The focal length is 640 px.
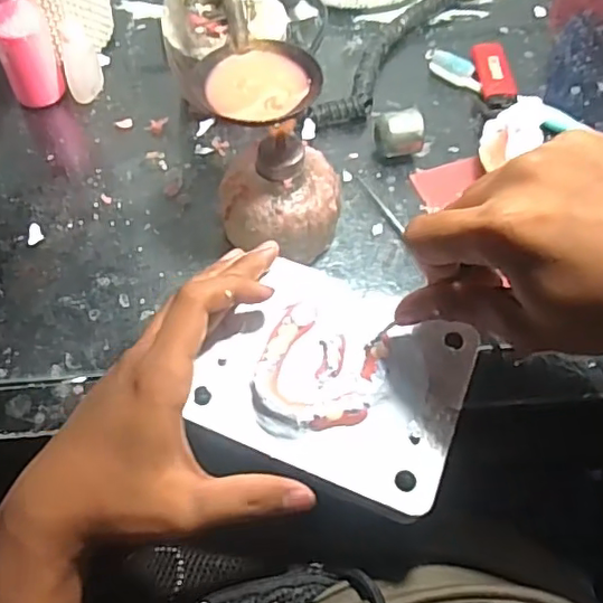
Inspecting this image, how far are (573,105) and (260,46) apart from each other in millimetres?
259

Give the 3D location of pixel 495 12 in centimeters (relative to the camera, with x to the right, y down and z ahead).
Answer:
(15.5, -24.1, 56.4)

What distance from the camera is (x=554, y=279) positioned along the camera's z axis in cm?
26.3

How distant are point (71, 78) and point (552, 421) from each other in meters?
0.463

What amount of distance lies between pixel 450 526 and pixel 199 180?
28.5 cm

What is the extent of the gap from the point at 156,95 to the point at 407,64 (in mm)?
202

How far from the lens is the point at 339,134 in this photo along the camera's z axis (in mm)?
482

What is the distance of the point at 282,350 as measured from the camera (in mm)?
348

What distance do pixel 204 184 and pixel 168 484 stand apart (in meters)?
0.232

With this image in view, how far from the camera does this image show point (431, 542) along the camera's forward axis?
405mm

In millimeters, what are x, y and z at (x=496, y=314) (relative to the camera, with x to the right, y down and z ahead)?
(83, 6, 301)

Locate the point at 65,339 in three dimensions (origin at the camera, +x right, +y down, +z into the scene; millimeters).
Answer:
(-150, 24, 381)

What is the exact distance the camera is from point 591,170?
27.1 centimetres

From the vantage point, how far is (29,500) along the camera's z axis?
0.964 feet

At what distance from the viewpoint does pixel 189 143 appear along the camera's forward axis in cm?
46.7

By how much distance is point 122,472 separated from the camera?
29.1cm

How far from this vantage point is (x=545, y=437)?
53.4 cm
